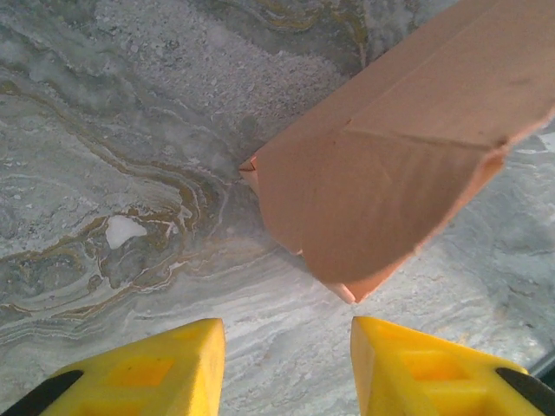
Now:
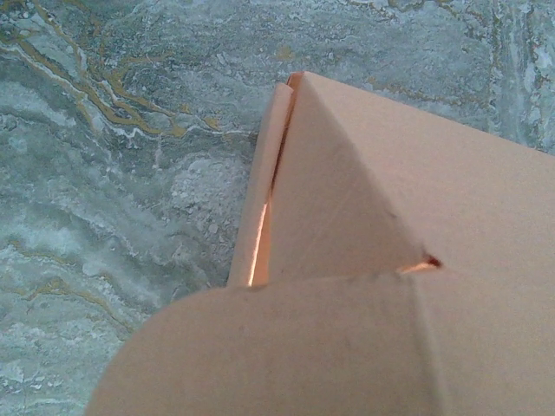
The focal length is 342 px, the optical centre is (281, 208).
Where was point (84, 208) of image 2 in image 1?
[22, 25]
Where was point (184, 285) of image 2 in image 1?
[115, 93]
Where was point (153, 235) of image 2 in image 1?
[84, 51]
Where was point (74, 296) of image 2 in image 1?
[26, 97]
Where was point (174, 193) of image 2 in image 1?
[98, 17]
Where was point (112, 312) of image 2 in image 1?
[59, 111]
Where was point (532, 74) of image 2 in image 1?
out of view
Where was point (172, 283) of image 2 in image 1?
[105, 91]
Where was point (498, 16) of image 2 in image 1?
out of view
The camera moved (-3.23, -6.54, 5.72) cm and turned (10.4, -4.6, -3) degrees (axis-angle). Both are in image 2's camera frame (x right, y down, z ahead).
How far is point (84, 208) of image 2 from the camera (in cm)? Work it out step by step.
Match in image 1: (22, 25)
Lens distortion: small
Without the rotation = (22, 25) rotated by (-10.4, 4.6, 3) degrees = (87, 95)
Disparity in y = 95 − 208 = -113 px
Pixels from centre = 95 − 208 = -113 px
Depth = (focal length × move down − pixels from centre × move ahead) ÷ disparity = (342 × (-6.54) − (-113) × 5.72) ÷ (-113) = (-2236.68 − (-646.36)) ÷ (-113) = -1590.32 ÷ (-113) = 14.1 cm
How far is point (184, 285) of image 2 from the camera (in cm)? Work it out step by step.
Match in image 1: (115, 93)
Lens distortion: small
Without the rotation = (115, 93) rotated by (-10.4, 4.6, 3) degrees = (158, 154)
Disparity in y = 154 − 285 = -131 px
Pixels from centre = 154 − 208 = -54 px
Depth = (focal length × move down − pixels from centre × move ahead) ÷ disparity = (342 × (-6.54) − (-54) × 5.72) ÷ (-131) = (-2236.68 − (-308.88)) ÷ (-131) = -1927.8 ÷ (-131) = 14.7 cm
